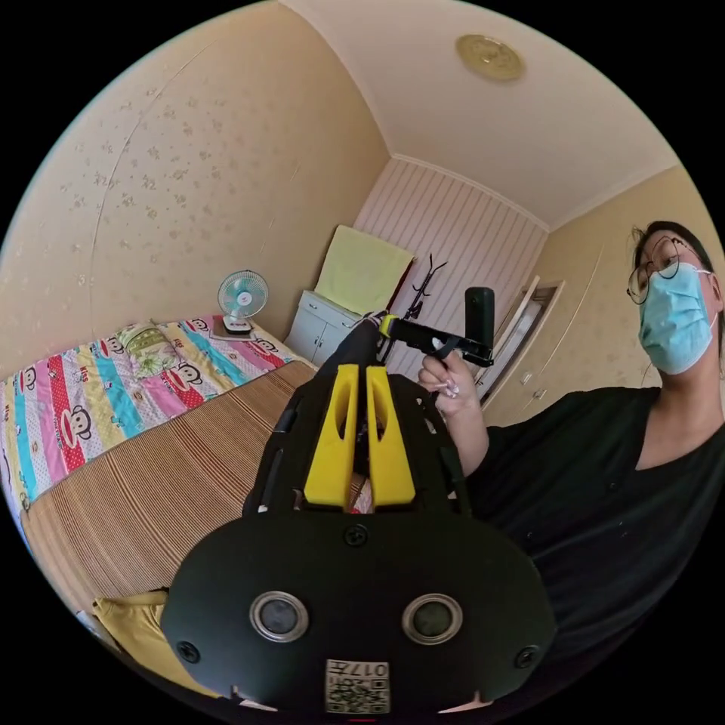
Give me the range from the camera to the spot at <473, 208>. Around 230.8 centimeters.
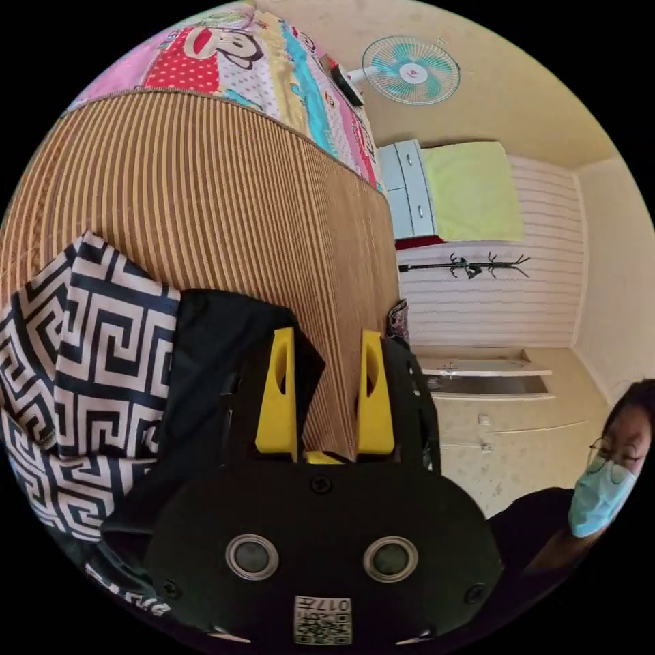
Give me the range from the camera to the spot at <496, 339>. Around 216.4 centimeters.
